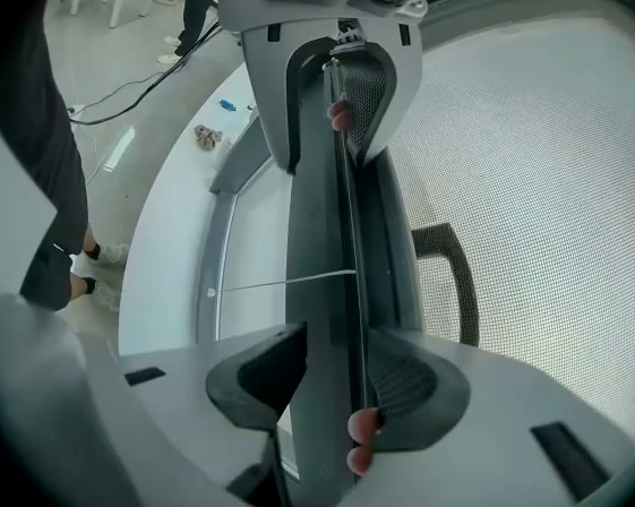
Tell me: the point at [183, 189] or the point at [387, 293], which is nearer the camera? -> The point at [387, 293]
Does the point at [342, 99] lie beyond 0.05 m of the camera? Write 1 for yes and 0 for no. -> 1
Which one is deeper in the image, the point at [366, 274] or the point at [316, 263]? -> The point at [316, 263]
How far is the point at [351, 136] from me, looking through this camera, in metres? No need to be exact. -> 0.11 m
